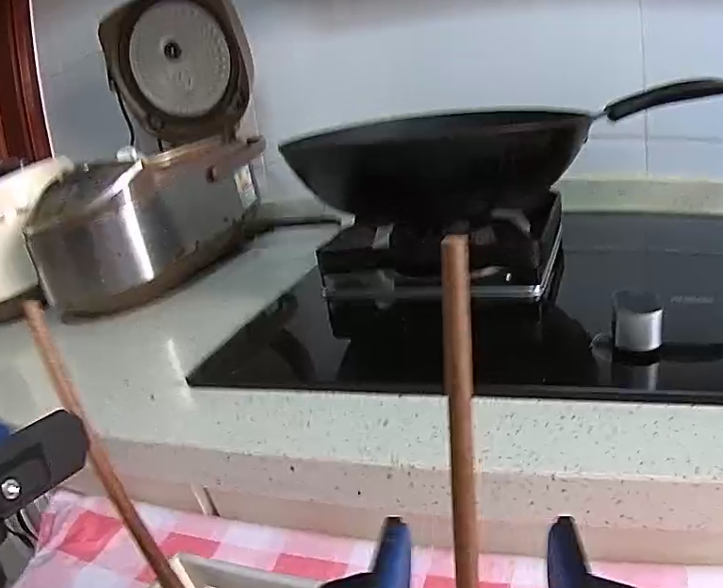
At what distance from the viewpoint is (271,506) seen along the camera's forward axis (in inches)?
15.89

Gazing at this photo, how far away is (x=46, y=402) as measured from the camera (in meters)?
0.511

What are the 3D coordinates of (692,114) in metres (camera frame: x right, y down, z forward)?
(0.438, -0.268, 0.688)

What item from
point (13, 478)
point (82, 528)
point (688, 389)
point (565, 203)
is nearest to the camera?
point (13, 478)

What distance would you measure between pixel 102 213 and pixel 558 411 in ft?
1.827

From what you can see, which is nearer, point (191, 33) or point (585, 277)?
point (585, 277)

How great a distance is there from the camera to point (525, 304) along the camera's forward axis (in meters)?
0.480

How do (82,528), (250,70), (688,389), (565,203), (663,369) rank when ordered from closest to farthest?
(688,389)
(663,369)
(82,528)
(565,203)
(250,70)

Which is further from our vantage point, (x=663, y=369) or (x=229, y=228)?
(x=229, y=228)

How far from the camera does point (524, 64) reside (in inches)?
29.78

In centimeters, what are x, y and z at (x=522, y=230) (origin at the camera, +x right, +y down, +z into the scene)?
(13.7, -5.7, 49.1)

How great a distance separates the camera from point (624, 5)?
2.191 feet

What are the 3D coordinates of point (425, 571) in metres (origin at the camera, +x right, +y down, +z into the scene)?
(0.036, 0.172, 0.334)

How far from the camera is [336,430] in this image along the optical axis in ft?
1.186

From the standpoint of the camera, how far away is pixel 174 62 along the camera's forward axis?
0.843 meters

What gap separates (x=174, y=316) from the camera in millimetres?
642

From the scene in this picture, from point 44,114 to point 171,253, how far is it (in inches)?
28.93

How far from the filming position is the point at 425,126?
0.679 metres

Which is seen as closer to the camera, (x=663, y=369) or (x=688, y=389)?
(x=688, y=389)

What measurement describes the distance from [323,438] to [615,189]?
586mm

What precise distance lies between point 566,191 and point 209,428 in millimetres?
590

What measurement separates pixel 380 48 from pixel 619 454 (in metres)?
0.718

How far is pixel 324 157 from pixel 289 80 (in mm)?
467
